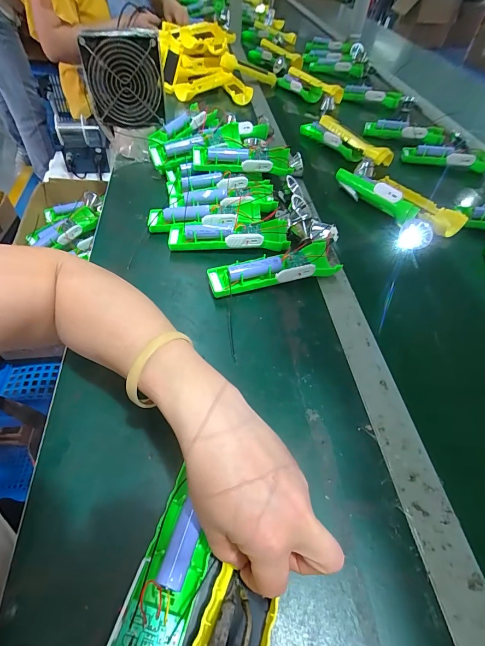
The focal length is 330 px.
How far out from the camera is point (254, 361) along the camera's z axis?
13.83 inches

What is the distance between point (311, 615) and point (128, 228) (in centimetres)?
50.6

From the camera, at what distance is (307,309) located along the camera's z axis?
411 millimetres

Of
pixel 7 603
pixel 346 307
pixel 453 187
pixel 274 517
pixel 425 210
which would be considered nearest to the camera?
pixel 274 517

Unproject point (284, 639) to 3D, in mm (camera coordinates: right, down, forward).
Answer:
(28, 209, 206)

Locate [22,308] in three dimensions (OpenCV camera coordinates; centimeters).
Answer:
(-16.1, -1.0, 23.5)

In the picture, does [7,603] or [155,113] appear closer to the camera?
[7,603]

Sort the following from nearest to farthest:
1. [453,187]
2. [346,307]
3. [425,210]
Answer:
[346,307] → [425,210] → [453,187]

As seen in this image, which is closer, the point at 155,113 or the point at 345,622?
the point at 345,622

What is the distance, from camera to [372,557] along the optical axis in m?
0.241

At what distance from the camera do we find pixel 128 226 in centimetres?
51.2

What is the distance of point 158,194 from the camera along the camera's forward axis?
580 mm

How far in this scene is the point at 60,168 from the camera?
3.289ft

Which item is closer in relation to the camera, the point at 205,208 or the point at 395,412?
the point at 395,412

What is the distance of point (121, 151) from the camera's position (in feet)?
2.106

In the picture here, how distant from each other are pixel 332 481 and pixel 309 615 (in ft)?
0.306

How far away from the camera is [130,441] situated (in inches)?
11.09

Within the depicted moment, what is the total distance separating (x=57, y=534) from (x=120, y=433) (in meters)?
0.085

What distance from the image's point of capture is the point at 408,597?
0.745 ft

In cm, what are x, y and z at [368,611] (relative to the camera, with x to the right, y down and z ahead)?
(8.6, 20.0, 22.0)

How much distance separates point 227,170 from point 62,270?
15.11 inches

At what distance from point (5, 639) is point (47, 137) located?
7.062 feet

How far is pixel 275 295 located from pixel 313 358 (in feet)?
0.337
